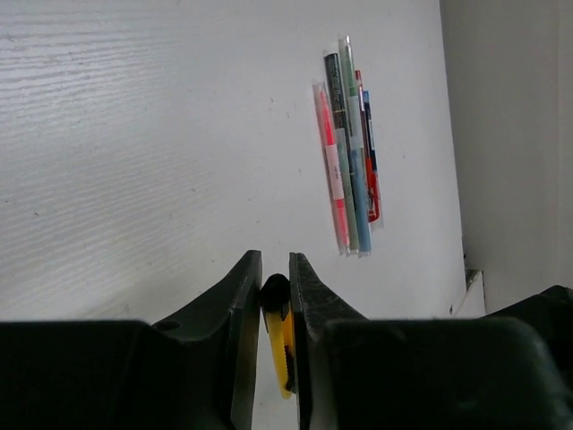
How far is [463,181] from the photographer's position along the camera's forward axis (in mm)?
641

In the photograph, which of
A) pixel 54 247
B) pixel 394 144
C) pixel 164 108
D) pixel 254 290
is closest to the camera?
pixel 254 290

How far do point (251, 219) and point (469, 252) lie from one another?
592 mm

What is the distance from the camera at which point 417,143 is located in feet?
1.479

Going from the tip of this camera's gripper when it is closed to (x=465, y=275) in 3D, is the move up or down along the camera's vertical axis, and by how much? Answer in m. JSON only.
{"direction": "down", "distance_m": 0.089}

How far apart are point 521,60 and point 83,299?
0.630m

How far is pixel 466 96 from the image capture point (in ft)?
1.915

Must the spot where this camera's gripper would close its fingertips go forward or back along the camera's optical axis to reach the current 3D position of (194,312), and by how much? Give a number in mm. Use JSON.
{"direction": "back", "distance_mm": 67}

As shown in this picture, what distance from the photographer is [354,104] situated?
32.5 centimetres

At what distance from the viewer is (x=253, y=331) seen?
11.1cm

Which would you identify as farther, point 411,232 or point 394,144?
point 411,232

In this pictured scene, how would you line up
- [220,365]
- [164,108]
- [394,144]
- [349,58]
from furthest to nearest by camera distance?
[394,144]
[349,58]
[164,108]
[220,365]

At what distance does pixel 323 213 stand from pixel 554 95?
17.58 inches

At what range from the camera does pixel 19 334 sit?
3.3 cm

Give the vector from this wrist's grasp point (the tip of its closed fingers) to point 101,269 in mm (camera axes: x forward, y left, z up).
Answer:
(26, 89, -9)

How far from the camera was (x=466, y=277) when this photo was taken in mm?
659

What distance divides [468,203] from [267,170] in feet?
1.736

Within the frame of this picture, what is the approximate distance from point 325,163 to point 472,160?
16.96 inches

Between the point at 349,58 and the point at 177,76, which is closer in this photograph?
the point at 177,76

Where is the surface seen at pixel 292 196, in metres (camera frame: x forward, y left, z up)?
(0.279, -0.003, 0.019)

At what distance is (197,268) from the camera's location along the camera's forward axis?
0.217 metres

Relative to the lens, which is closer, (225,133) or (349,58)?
(225,133)

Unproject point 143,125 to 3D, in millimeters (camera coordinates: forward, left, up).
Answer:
(188, 78, 51)

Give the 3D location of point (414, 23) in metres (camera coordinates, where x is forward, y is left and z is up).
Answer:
(0.434, -0.156, 0.245)

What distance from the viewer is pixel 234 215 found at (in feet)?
0.775

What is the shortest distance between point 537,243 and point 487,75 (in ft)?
0.980

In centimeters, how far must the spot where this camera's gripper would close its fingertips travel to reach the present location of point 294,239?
13.3
